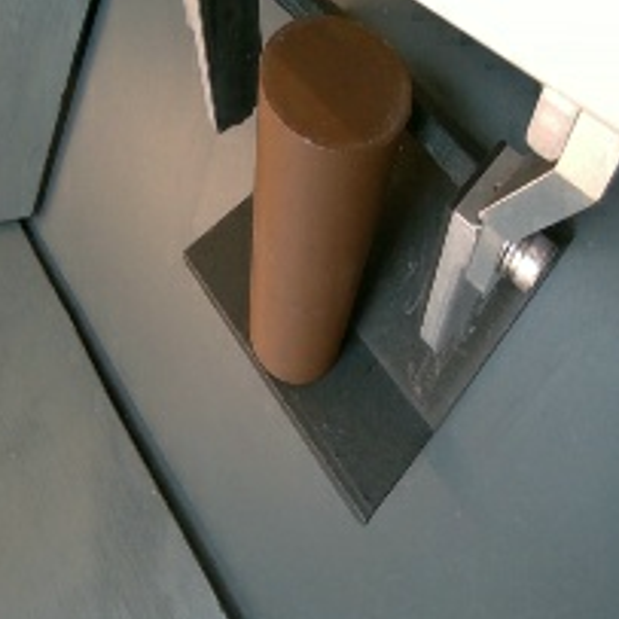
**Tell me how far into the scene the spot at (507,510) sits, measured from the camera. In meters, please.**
0.190 meters

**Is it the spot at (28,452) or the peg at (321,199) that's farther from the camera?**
The spot at (28,452)

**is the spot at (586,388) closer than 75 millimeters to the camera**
No

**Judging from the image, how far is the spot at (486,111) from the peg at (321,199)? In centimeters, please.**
9.2 centimeters

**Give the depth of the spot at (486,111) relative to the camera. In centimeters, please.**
17.9 centimeters

